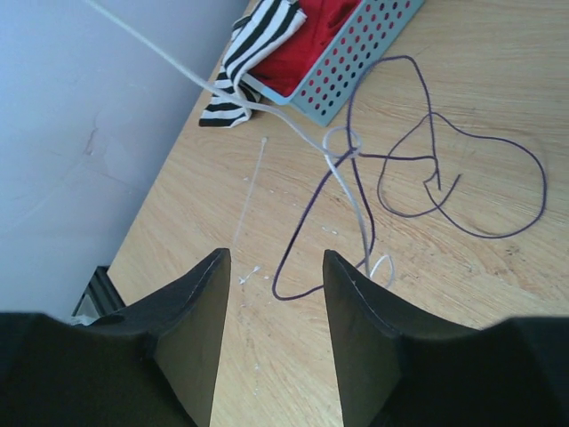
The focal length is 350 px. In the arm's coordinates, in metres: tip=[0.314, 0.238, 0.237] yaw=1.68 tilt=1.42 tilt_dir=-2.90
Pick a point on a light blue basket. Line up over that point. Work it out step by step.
Light blue basket: at (378, 21)
Where the gripper would land: (437, 325)
Error right in the picture: about 0.023 m, ignoring height (the point only appears left of the landing spot because of the viewpoint)
Error up in the picture: about 0.345 m
Picture right, in the arm's axes = (cos(yaw), sin(yaw)) = (cos(1.68), sin(1.68)) = (-0.109, 0.994)
Picture up, in the arm's axes = (-sin(yaw), cos(yaw)) = (-0.994, -0.109)
Move = error right * picture right + error up * picture up = 0.023 * (-0.109, 0.994) + 0.345 * (-0.994, -0.109) = (-0.345, -0.015) m
New position = tip + move = (0.314, 0.238) + (-0.345, -0.015) = (-0.031, 0.223) m
Distance to move = sqrt((-0.345)^2 + (-0.015)^2) = 0.345 m
Lined up to begin with (within 0.02 m)? 0.345 >= 0.02, so no
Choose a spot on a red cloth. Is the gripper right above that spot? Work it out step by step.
Red cloth: at (285, 67)
Where the gripper would land: (437, 325)
Error right in the picture: about -0.121 m
Error up in the picture: about 0.375 m
Picture right, in the arm's axes = (cos(yaw), sin(yaw)) = (cos(1.68), sin(1.68)) = (-0.109, 0.994)
Picture up, in the arm's axes = (-sin(yaw), cos(yaw)) = (-0.994, -0.109)
Move = error right * picture right + error up * picture up = -0.121 * (-0.109, 0.994) + 0.375 * (-0.994, -0.109) = (-0.360, -0.161) m
New position = tip + move = (0.314, 0.238) + (-0.360, -0.161) = (-0.046, 0.077) m
Distance to move = sqrt((-0.360)^2 + (-0.161)^2) = 0.394 m
Lined up (within 0.02 m)? 0.394 >= 0.02, so no
